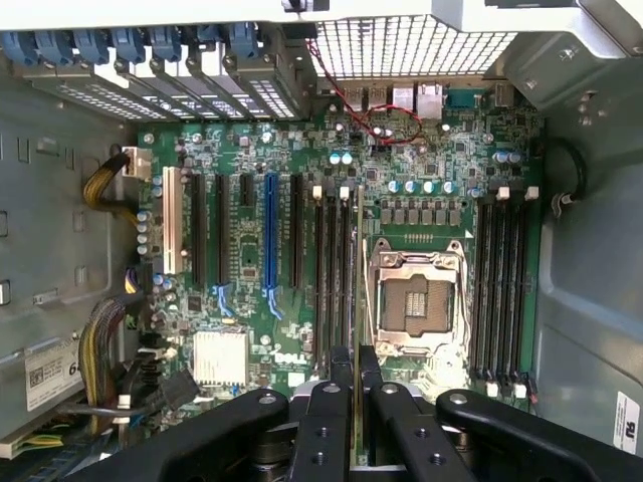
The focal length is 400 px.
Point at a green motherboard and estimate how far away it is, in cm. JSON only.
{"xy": [262, 293], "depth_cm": 31.4}
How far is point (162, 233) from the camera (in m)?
0.331
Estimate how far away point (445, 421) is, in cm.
10.0
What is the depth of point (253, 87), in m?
0.231
